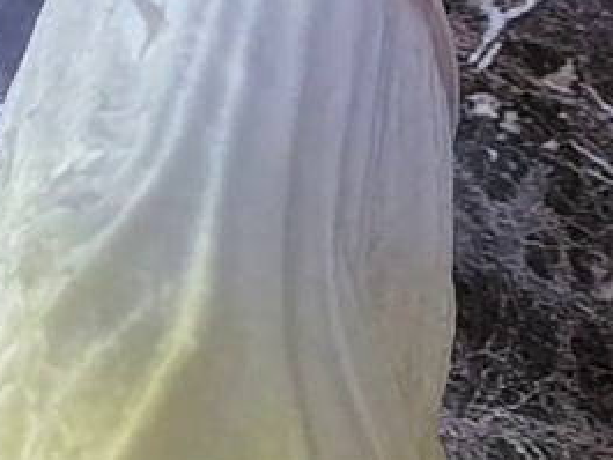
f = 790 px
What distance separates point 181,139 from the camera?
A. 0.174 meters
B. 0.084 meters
B.
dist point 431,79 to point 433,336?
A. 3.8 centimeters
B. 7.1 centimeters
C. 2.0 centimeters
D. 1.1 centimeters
A.
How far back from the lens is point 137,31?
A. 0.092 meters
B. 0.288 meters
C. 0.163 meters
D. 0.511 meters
A.
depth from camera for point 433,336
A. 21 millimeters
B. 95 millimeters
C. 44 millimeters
B.
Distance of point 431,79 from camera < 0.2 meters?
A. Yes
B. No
A.
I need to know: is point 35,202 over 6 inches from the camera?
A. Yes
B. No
B.
